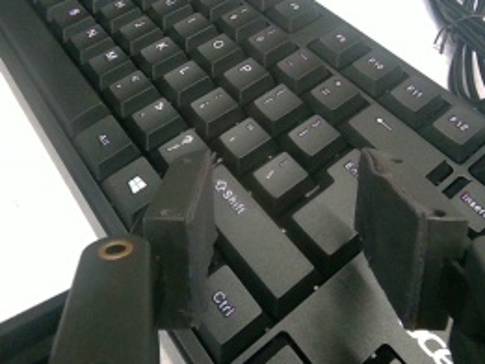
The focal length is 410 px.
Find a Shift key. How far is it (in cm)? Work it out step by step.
Pixel: (274, 268)
Endpoints: (227, 260), (272, 221)
Size in pixels = sqrt((272 - 227)^2 + (260 - 221)^2) = 60 px
Actual size ≈ 1.8 cm
Distance = focal length * actual size / size in pixels = 410 * 1.8 / 60 = 12.3 cm
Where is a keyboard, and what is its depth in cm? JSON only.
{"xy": [173, 54], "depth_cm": 16.4}
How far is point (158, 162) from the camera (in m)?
0.139
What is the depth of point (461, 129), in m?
0.137
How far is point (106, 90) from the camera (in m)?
0.157
